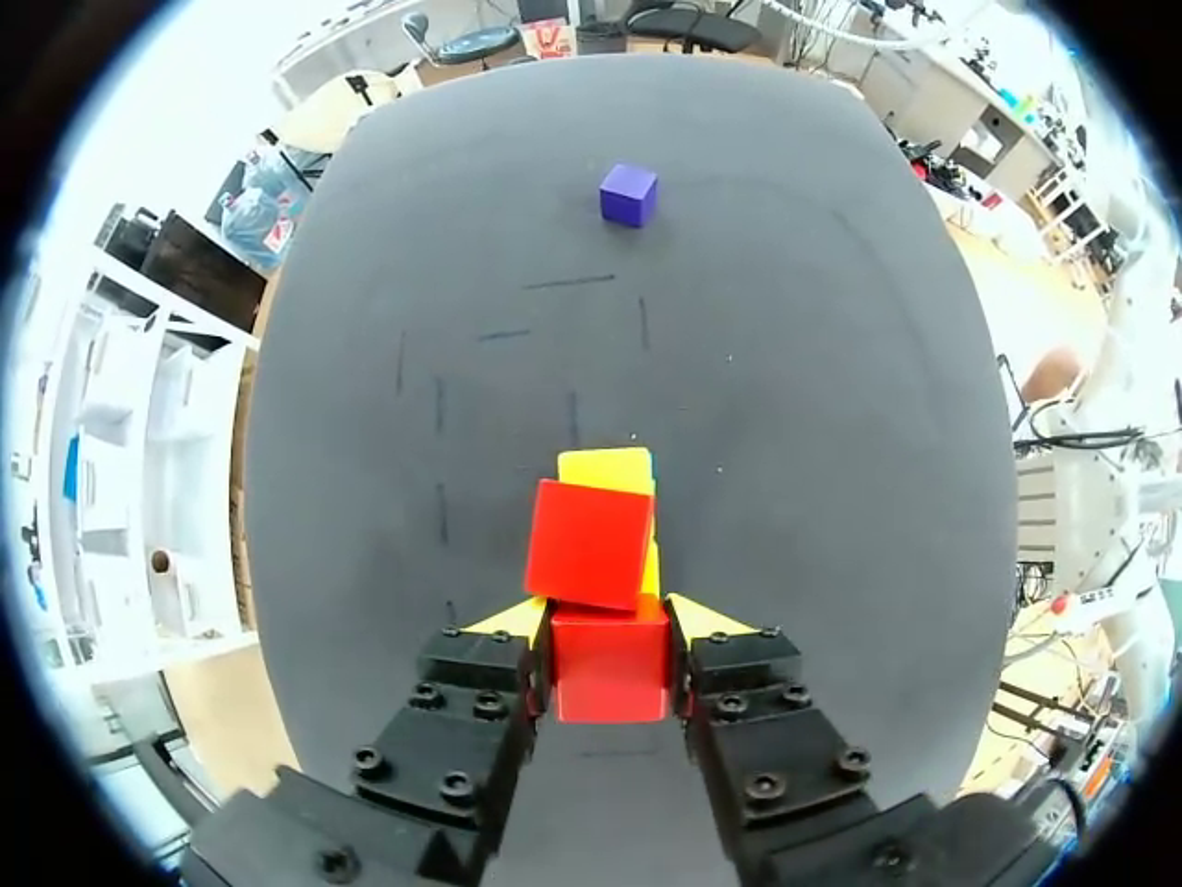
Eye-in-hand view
<question>which one closer to camera, the yellow cubes located at (606, 470) or the skewed red neighbour located at (591, 544)?</question>
<answer>The skewed red neighbour</answer>
<question>Determine whether the skewed red neighbour located at (591, 544) is wider than 0.7 inches. True or false?</question>
<answer>True</answer>
<question>How distant is the skewed red neighbour located at (591, 544) from the yellow cubes located at (606, 470)?</question>
<answer>1.5 inches</answer>
